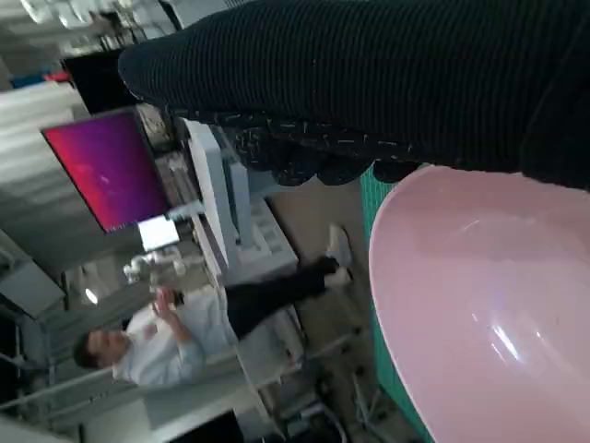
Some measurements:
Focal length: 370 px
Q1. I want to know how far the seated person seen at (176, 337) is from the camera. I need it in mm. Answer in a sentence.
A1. Measured from the camera, the seated person seen at (176, 337) is 1756 millimetres away.

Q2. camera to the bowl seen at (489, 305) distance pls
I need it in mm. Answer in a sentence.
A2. Along the camera's viewing axis, the bowl seen at (489, 305) is 223 millimetres out.

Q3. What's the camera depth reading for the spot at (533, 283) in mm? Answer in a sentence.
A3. In this image, the depth of the spot at (533, 283) is roughly 203 millimetres.

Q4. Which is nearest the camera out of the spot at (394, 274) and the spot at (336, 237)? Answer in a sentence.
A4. Looking at the spot at (394, 274) and the spot at (336, 237), the camera sits closer to the spot at (394, 274).

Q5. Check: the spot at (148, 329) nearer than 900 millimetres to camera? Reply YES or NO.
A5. NO.

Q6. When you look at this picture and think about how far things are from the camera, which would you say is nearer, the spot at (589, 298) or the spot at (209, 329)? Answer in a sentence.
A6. Comparing how far the spot at (589, 298) and the spot at (209, 329) are from the camera, the nearer is the spot at (589, 298).

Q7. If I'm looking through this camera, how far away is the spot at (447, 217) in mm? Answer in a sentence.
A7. From the viewpoint of this photo, the spot at (447, 217) is 198 millimetres away.

